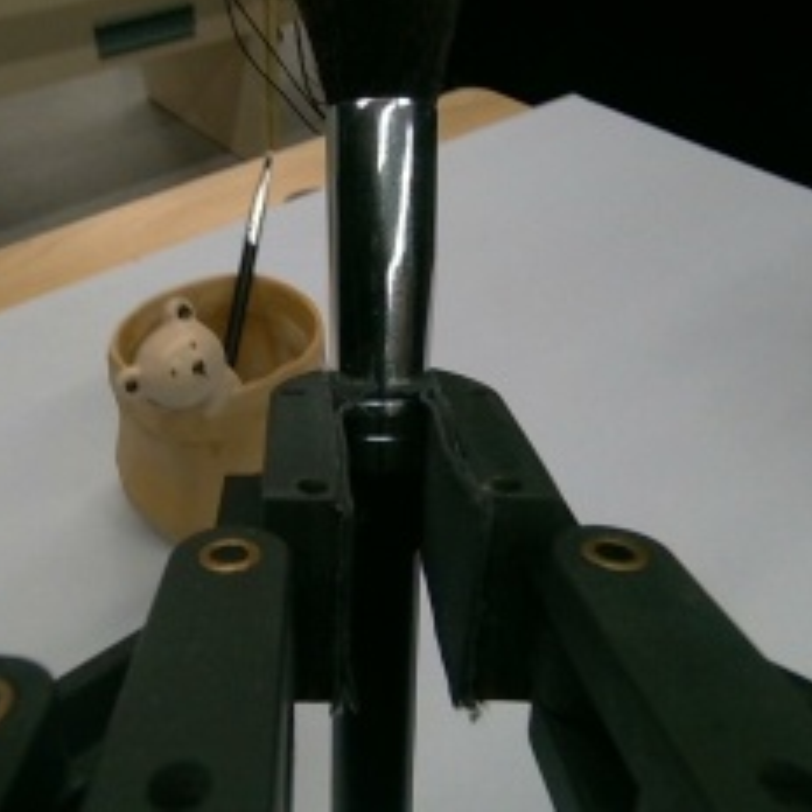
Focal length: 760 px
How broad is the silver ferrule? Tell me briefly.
11 mm wide.
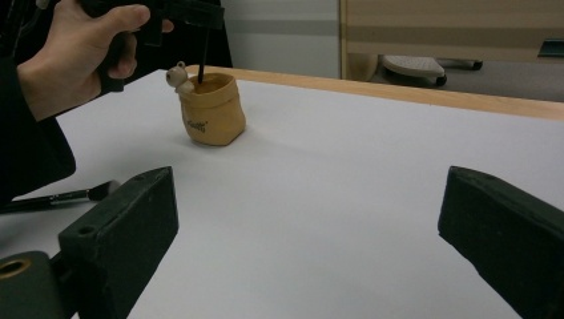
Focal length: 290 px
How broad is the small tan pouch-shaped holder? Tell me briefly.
76 mm wide.
